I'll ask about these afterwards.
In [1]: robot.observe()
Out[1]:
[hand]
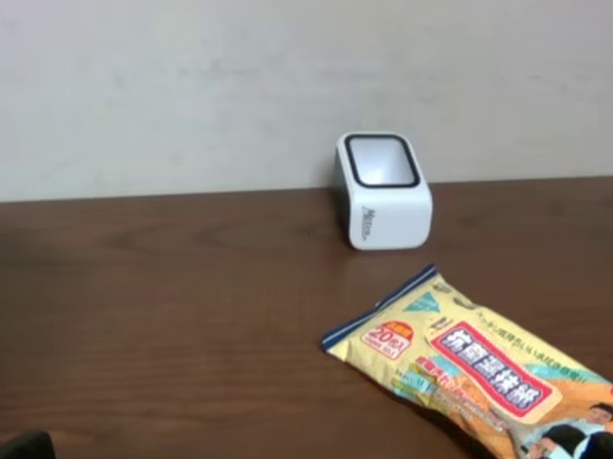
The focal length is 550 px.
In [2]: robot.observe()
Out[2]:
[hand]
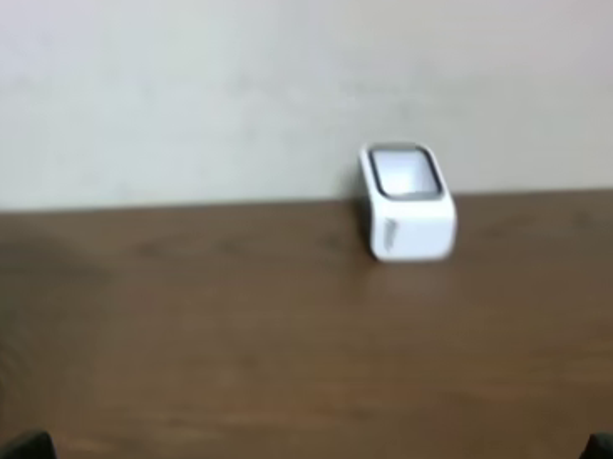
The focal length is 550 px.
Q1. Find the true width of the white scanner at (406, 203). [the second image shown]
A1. Approximately 8.7 centimeters.

